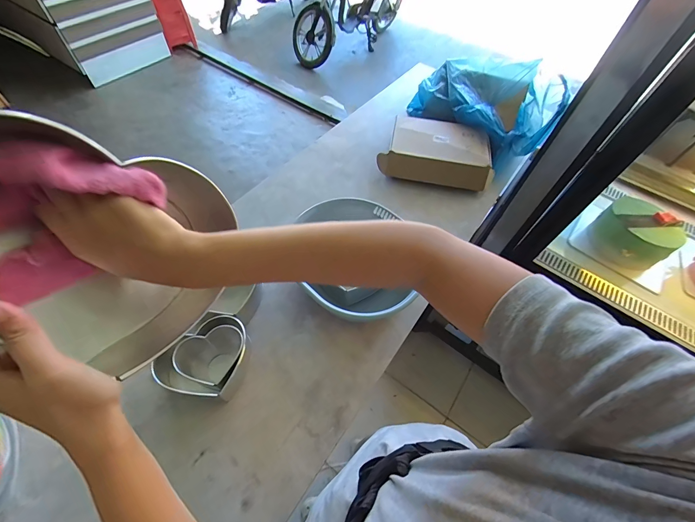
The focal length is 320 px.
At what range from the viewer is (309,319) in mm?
736

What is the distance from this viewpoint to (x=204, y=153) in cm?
193.4

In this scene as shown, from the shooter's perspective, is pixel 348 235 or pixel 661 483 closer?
pixel 661 483

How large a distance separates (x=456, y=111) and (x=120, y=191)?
1057 mm

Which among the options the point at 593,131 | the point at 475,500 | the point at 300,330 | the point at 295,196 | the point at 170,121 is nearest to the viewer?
the point at 475,500

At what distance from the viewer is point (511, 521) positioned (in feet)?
0.620

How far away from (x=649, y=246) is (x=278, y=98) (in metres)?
2.319

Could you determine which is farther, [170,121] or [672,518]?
[170,121]

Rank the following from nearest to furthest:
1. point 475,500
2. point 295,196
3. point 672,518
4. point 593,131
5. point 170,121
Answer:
point 672,518
point 475,500
point 593,131
point 295,196
point 170,121

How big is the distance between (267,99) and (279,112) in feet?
0.605

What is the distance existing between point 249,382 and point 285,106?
2.192m

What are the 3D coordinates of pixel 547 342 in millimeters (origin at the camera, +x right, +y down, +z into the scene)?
(127, 51, 203)

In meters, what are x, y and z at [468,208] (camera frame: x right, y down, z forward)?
(0.366, -0.160, 0.969)

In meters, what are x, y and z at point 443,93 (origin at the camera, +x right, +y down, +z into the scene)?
(0.314, -0.551, 1.058)

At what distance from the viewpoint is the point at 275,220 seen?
2.714 feet

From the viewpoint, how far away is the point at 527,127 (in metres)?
1.027

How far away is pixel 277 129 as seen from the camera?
85.64 inches

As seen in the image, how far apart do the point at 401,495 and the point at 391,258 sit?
0.216m

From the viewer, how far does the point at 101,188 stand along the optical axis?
0.740ft

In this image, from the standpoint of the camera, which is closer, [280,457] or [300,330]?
[280,457]

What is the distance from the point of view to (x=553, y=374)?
20.0 centimetres

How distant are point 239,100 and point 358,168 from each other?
1.799 meters

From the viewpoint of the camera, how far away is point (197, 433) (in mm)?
573
